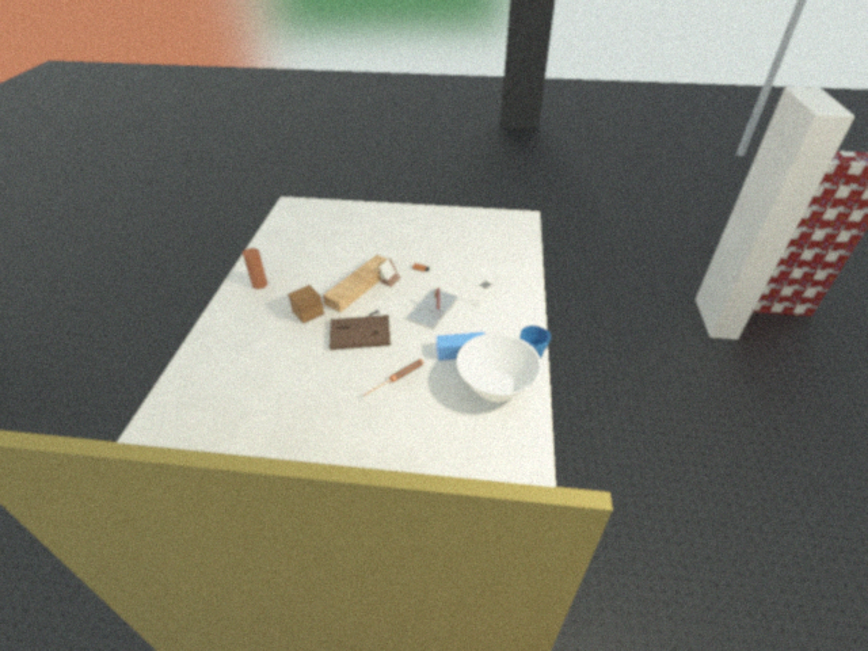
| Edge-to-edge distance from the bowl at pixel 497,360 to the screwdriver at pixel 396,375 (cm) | 9 |
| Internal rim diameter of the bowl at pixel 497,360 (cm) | 14 |
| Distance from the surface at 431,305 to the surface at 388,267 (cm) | 15 |
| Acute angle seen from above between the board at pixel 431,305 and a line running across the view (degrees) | 61 |
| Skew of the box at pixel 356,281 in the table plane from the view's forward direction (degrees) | 34 |
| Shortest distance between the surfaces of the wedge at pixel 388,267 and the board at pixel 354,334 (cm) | 11 |
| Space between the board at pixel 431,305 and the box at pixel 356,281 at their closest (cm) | 12 |
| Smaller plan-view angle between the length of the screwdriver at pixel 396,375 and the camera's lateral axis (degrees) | 39 |
